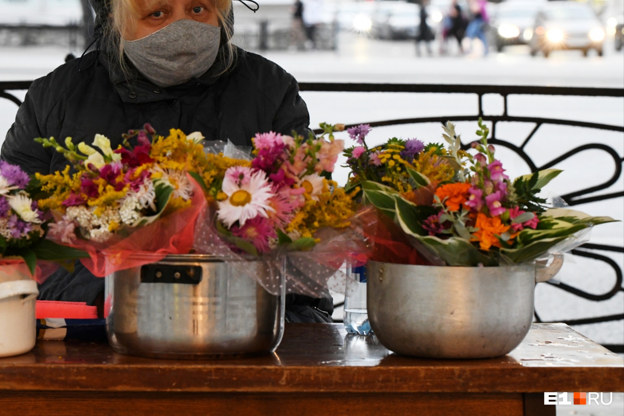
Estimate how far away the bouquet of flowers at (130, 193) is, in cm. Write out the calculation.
Endpoints: (37, 201), (205, 201)
Physical span ≈ 22.1 cm
Span in pixels = 205 - 37 = 168 px
Focal length ≈ 2890 px
Distance from the camera = focal length · physical span / span in pixels = 2890 · 22.1 / 168 = 380.2 cm
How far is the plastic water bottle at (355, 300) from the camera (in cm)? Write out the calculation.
Endpoints: (352, 267), (359, 334)
Physical span ≈ 9.6 cm
Span in pixels = √((359 - 352)² + (334 - 267)²) = 67 px
Distance from the camera = focal length · physical span / span in pixels = 2890 · 9.6 / 67 = 414.1 cm
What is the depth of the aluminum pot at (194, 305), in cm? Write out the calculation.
Endpoints: (104, 305), (285, 305)
Physical span ≈ 23.9 cm
Span in pixels = 285 - 104 = 181 px
Distance from the camera = focal length · physical span / span in pixels = 2890 · 23.9 / 181 = 381.6 cm
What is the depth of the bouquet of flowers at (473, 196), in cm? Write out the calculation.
Endpoints: (361, 182), (613, 219)
Physical span ≈ 34.0 cm
Span in pixels = √((613 - 361)² + (219 - 182)²) = 255 px
Distance from the camera = focal length · physical span / span in pixels = 2890 · 34.0 / 255 = 385.3 cm
